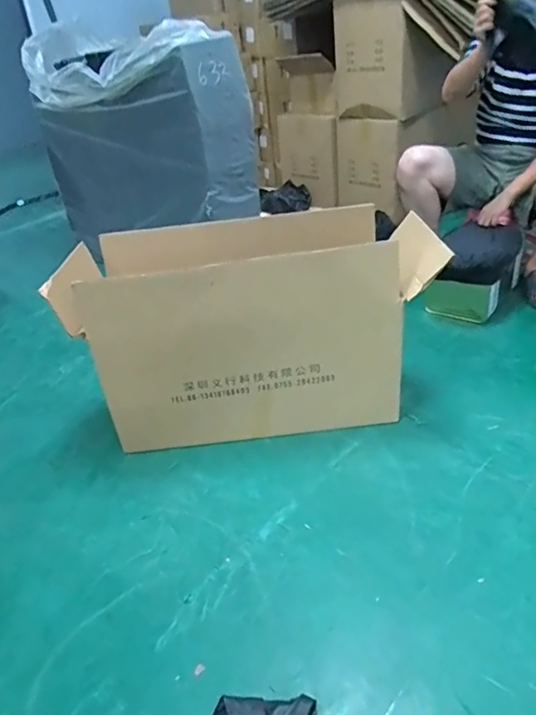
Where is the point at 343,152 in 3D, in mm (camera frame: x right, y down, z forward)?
(361, -988, 2589)

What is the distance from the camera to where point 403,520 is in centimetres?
122.1

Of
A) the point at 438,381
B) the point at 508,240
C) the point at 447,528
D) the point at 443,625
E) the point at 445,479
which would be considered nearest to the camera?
the point at 443,625

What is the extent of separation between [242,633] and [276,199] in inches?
85.67

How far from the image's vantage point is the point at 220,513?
1318 mm

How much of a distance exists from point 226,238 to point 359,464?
2.349 feet

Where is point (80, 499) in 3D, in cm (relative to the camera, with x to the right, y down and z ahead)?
(-48.1, 36.4, 137.8)

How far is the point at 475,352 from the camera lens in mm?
1740

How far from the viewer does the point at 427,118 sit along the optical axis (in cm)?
236.1

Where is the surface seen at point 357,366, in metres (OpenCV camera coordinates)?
(0.233, 0.023, 1.409)

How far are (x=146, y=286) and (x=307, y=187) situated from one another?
171.1 centimetres

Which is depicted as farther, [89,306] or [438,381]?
[438,381]

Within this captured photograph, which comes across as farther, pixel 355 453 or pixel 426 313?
pixel 426 313

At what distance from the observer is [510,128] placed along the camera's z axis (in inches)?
77.36

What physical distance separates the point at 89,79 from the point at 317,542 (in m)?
1.767

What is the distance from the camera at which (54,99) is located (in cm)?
218.6

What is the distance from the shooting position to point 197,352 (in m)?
1.369

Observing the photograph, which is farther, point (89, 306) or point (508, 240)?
point (508, 240)

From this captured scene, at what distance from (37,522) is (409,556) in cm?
88.5

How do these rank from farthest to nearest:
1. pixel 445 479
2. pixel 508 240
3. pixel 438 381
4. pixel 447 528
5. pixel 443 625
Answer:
pixel 508 240 > pixel 438 381 > pixel 445 479 > pixel 447 528 > pixel 443 625

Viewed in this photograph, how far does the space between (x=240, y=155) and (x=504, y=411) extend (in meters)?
1.216

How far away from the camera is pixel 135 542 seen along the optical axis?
4.146 ft

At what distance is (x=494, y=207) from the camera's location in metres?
1.966
